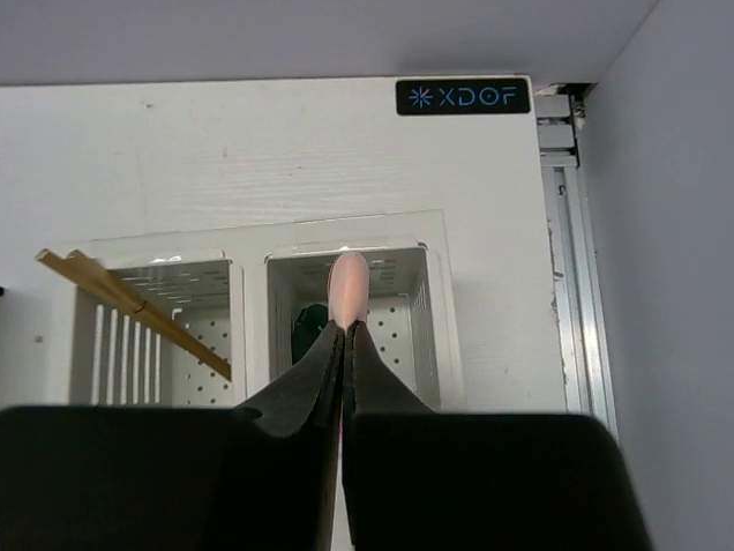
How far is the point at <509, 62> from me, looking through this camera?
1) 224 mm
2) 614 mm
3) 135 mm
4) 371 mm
4) 371 mm
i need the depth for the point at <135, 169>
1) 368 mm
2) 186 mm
1) 368 mm
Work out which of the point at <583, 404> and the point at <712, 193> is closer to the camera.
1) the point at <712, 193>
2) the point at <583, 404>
1) the point at <712, 193>
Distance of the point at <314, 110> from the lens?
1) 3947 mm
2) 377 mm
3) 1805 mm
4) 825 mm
2) 377 mm
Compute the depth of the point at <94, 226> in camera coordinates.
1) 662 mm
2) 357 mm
2) 357 mm
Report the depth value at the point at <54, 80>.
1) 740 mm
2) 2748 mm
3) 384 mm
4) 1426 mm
3) 384 mm
